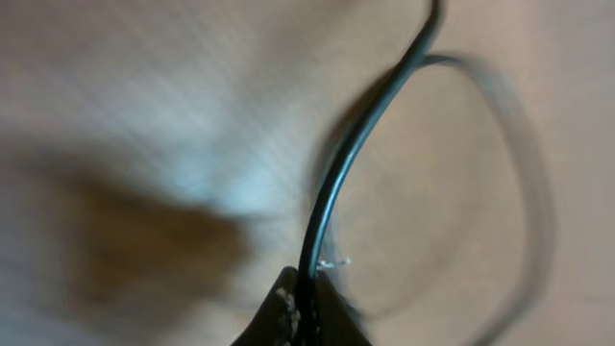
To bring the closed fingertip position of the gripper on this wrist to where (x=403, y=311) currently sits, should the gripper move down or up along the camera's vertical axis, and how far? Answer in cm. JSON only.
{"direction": "down", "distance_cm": 4.8}

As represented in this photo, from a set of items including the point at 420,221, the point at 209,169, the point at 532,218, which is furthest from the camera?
the point at 532,218

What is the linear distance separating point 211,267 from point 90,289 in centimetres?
3.5

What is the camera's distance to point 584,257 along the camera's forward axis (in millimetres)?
391

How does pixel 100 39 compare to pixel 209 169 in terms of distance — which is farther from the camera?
pixel 209 169

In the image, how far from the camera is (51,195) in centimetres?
7.9

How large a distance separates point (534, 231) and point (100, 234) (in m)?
0.351

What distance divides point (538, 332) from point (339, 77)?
41.3cm

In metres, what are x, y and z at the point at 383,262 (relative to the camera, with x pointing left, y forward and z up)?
(-0.040, 0.165, -0.047)

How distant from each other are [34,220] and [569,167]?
0.398m

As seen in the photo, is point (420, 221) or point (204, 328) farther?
point (420, 221)

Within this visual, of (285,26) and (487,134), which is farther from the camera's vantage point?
(487,134)

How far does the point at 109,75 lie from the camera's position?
3.28 inches

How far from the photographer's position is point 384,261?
16.5 cm

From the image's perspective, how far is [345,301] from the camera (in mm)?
151

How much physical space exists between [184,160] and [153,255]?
1.21 inches

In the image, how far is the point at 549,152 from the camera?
0.947 ft

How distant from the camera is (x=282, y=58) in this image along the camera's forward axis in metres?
0.113

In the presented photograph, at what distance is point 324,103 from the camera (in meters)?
0.127

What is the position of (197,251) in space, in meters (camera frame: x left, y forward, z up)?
(0.037, 0.104, -0.026)

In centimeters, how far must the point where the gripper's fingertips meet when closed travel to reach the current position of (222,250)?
3.3

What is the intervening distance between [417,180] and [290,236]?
0.083 metres

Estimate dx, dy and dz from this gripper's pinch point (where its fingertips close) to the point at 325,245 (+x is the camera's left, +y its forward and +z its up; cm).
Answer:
(-0.8, 4.2, 0.2)

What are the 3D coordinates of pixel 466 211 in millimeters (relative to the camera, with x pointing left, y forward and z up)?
(-107, 210, -26)

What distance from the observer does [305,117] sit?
0.122m

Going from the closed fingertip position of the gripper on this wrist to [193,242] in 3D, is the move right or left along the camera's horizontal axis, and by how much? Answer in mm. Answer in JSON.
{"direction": "left", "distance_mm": 37}

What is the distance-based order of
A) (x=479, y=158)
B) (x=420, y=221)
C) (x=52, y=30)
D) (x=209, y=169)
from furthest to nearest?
(x=479, y=158)
(x=420, y=221)
(x=209, y=169)
(x=52, y=30)
